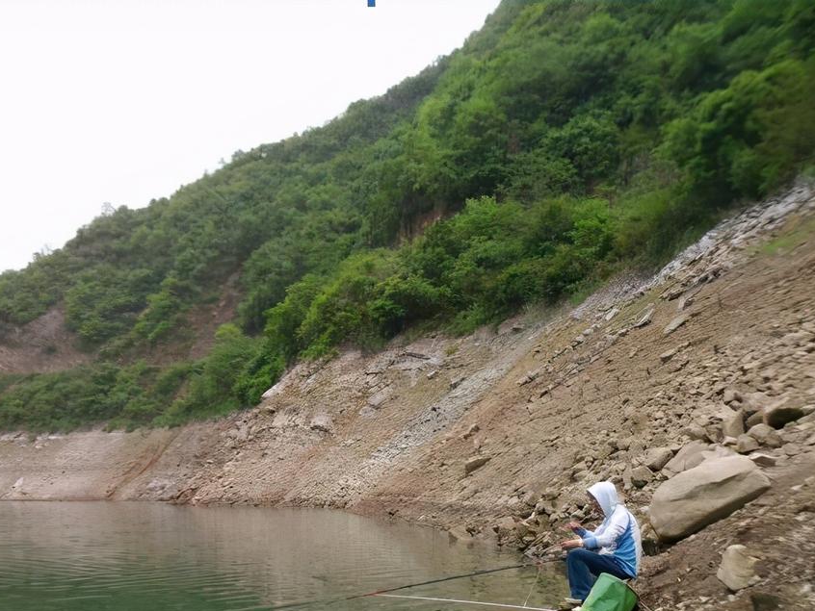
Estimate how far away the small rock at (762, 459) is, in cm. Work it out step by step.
Opposite edges: (747, 455), (776, 464)
Actual size ≈ 35.5 cm
Size in the image = sqrt((776 - 747)^2 + (464 - 455)^2) = 30 px
Focal length ≈ 630 px
Depth = focal length * actual size / size in the image = 630 * 35.5 / 30 = 745.5 cm
